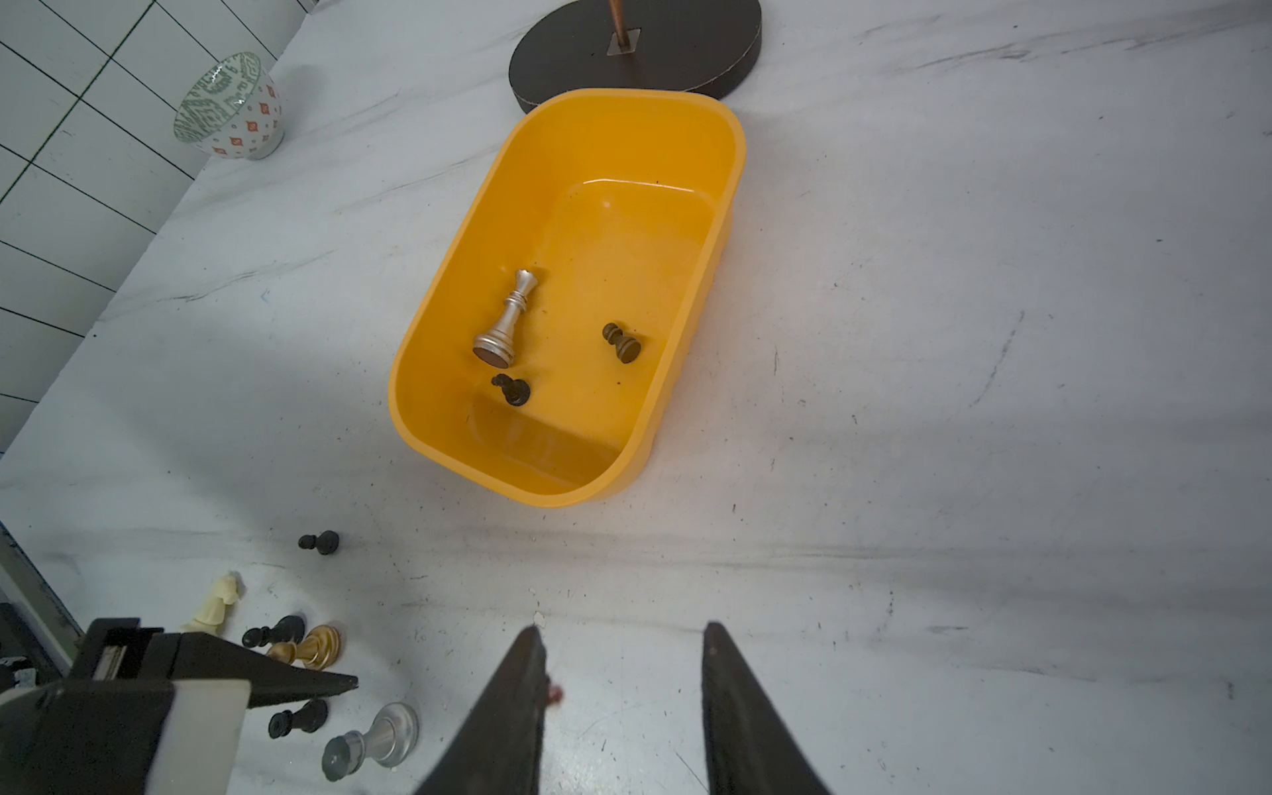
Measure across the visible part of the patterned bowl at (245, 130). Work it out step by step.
Physical span ~ 11.7 cm
Edge pixels: (179, 140), (276, 92)
Span in the image = sqrt((276 - 179)**2 + (140 - 92)**2) = 108 px
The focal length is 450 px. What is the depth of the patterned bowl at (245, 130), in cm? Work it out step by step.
Depth = focal length * physical span / span in the image = 450 * 11.7 / 108 = 48.8 cm
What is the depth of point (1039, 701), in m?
0.191
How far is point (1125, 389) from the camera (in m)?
0.217
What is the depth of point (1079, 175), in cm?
25.5
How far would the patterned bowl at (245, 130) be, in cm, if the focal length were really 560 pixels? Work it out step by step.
Depth = focal length * physical span / span in the image = 560 * 11.7 / 108 = 60.7 cm
